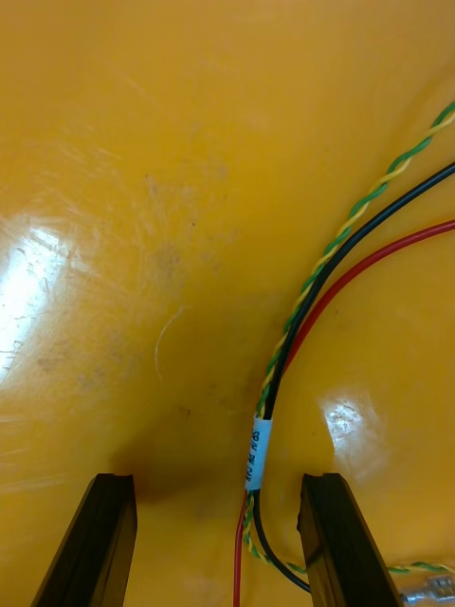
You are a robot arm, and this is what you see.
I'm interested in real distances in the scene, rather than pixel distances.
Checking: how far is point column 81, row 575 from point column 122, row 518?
It comes to 0.016 m.

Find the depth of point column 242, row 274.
Somewhere near 0.083 m.

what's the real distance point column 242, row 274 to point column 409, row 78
0.049 m

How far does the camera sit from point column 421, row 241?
Approximately 0.081 m.

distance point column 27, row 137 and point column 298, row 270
~0.062 m

